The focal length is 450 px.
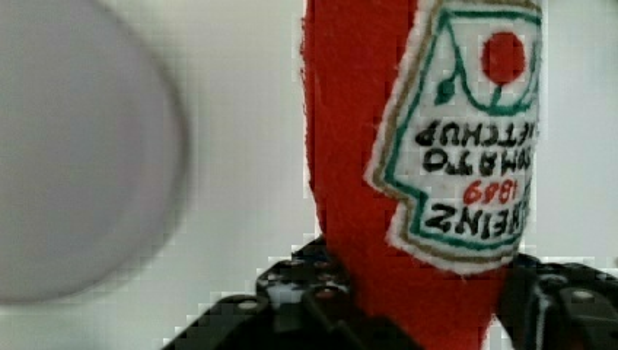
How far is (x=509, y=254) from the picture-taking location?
0.469ft

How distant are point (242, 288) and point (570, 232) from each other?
240 millimetres

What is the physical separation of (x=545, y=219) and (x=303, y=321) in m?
0.281

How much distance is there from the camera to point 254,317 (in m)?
0.098

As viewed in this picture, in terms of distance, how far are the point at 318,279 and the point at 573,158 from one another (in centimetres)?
28.7

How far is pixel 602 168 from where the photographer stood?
33.3 cm

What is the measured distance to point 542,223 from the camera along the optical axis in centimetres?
32.9

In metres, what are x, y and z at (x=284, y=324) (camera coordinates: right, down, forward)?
(-0.007, 0.036, 0.105)

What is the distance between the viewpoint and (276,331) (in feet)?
0.335

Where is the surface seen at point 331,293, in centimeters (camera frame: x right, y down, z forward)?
(0.4, 3.0, 10.9)

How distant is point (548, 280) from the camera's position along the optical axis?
125mm

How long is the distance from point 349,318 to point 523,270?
66 mm

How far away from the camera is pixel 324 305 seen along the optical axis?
104mm

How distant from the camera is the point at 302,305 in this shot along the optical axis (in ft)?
0.356

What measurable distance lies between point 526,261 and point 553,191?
0.222m

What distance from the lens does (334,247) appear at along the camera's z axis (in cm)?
14.7

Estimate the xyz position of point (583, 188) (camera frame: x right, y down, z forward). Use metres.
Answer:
(0.196, 0.014, 0.331)
